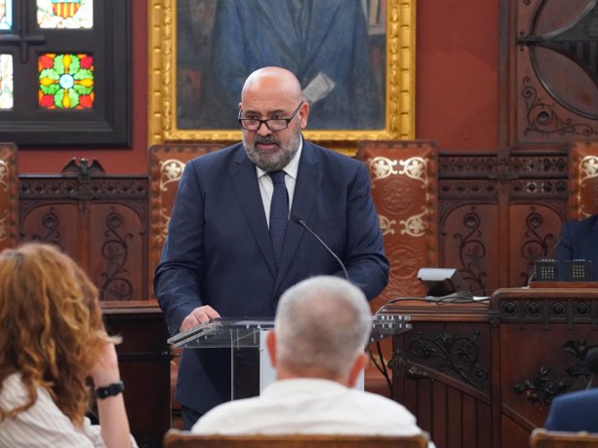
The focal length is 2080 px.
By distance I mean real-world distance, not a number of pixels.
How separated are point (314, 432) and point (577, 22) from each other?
902cm

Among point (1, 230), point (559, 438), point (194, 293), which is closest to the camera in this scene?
point (559, 438)

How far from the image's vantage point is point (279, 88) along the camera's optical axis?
649 centimetres

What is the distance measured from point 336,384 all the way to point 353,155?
8880mm

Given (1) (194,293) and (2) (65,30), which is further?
(2) (65,30)

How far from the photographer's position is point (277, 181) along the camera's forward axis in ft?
21.9

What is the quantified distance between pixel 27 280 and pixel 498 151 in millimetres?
7700

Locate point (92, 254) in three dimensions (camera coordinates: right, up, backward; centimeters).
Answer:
(-115, -17, -1159)

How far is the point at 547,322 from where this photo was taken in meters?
8.04

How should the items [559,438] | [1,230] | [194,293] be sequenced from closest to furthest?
[559,438] → [194,293] → [1,230]

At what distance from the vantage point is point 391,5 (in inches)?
498

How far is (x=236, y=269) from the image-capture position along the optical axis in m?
6.46

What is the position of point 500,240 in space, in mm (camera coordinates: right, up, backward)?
(1132, -90, -11642)

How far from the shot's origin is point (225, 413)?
3.68 metres

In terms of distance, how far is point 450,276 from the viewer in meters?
8.72

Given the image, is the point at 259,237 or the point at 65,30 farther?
the point at 65,30

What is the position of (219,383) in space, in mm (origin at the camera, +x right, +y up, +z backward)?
(-241, -480, -6254)

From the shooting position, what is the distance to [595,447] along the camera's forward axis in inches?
138

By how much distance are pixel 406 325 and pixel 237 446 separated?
8.64 feet

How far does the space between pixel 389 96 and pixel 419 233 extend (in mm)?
1887

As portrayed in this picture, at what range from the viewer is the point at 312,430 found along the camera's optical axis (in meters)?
3.62

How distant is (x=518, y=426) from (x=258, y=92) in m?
2.15
